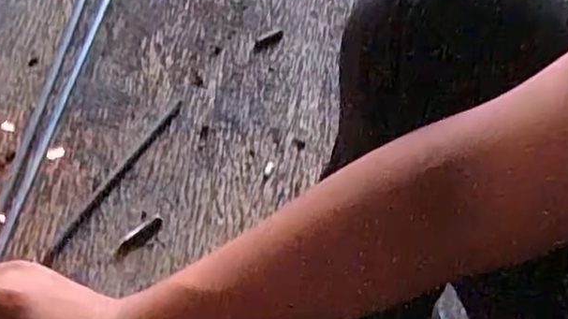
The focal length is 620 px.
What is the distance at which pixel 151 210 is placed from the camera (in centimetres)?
80.9

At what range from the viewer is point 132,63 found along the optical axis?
0.933 meters

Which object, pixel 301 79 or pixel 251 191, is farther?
pixel 301 79

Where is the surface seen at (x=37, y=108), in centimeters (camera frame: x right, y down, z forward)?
(-34.7, -7.2, 88.1)

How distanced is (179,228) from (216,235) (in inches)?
1.95

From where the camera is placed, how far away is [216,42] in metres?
0.960

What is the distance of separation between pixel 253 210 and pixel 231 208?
1.13 inches

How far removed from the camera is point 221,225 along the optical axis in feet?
2.642

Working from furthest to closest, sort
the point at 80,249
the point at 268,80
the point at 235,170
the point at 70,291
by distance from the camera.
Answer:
the point at 268,80 → the point at 235,170 → the point at 80,249 → the point at 70,291

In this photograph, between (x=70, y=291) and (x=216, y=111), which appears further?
(x=216, y=111)

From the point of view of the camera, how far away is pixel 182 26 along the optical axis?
97.3 cm

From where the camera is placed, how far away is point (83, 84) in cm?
90.3

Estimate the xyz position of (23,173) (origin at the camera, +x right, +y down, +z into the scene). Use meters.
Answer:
(-0.345, 0.019, 0.826)

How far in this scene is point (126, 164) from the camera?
2.771 feet

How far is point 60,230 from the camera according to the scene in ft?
2.570

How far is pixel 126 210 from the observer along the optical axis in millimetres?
805

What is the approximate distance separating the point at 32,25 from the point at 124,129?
248 millimetres

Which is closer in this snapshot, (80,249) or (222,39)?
(80,249)

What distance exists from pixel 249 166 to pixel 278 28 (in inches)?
10.05

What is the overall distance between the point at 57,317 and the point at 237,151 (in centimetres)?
51.7

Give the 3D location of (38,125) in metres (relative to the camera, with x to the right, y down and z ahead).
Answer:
(-0.339, -0.046, 0.865)

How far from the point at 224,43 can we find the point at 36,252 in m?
0.410

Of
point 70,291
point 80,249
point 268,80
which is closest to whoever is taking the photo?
point 70,291
